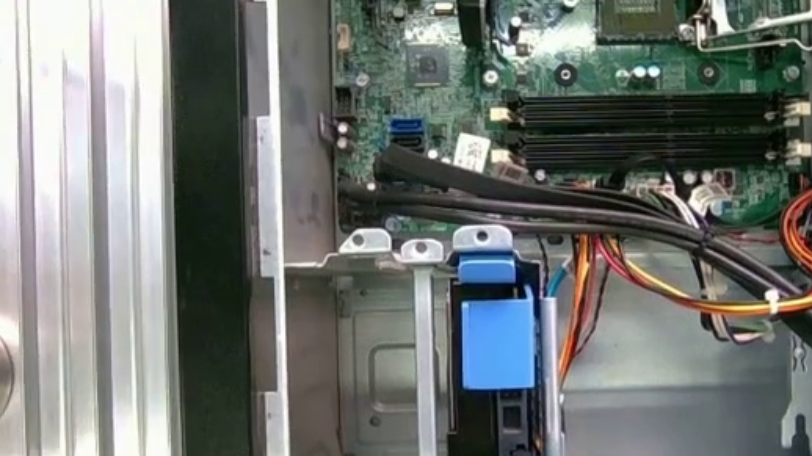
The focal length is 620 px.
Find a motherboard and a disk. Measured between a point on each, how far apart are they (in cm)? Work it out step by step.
Motherboard: at (627, 33), depth ≈ 32.0 cm
Disk: at (522, 425), depth ≈ 18.7 cm
Offset in the image plane ≈ 18.3 cm
Depth offset = 32.0 - 18.7 = 13.3 cm
Total distance = sqrt(offset in the image plane^2 + depth offset^2) = sqrt(18.3^2 + 13.3^2) = 22.6 cm
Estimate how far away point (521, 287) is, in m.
0.195
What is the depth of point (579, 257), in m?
0.265
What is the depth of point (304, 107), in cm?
27.8
